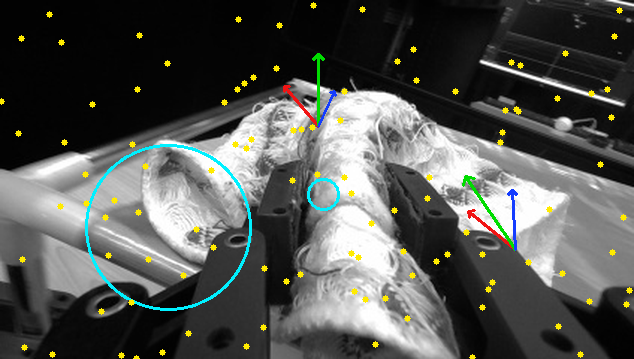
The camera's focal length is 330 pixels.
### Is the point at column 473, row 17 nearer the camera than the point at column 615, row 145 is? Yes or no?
no

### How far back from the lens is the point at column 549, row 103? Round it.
~140 cm

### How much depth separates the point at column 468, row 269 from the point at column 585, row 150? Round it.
~98 cm

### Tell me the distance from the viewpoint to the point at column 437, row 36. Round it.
~170 cm

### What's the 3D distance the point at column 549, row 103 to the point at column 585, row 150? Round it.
~45 cm

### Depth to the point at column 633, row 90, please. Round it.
~124 cm

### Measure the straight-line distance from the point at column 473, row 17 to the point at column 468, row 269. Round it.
~174 cm

